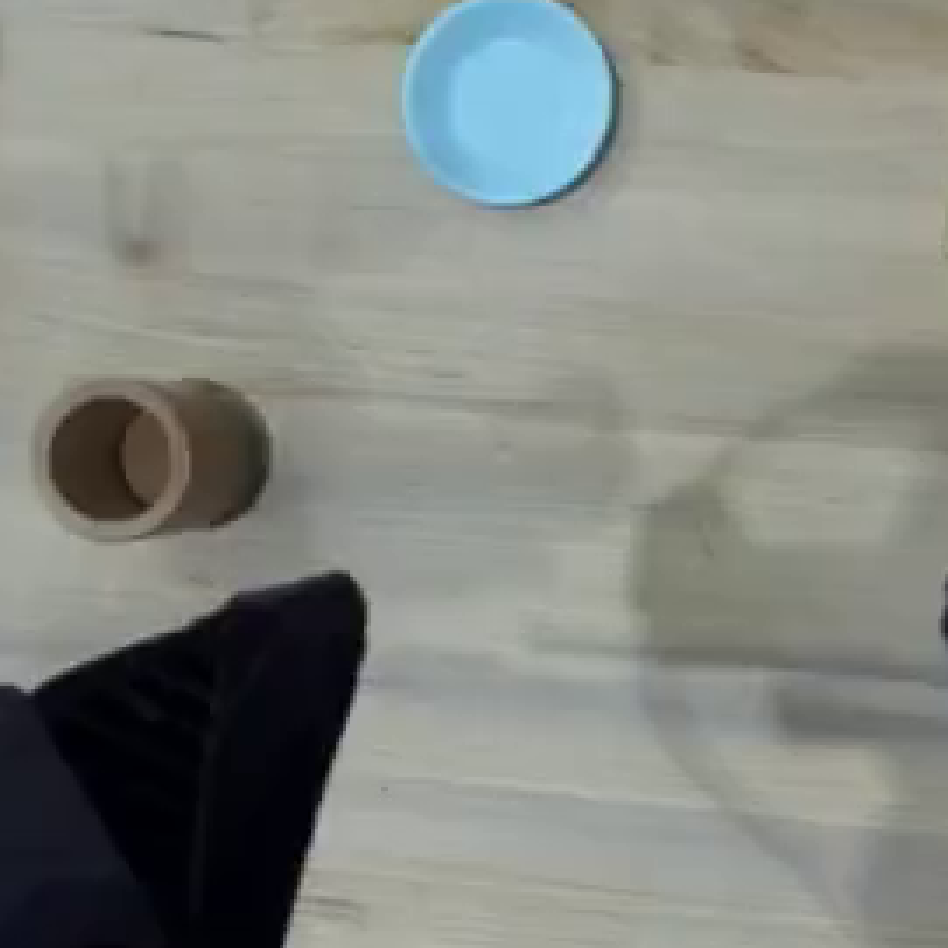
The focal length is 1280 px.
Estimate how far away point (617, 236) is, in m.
0.49
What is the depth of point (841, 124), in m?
0.48
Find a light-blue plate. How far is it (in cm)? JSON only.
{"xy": [508, 78], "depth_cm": 48.2}
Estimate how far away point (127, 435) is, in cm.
48.0
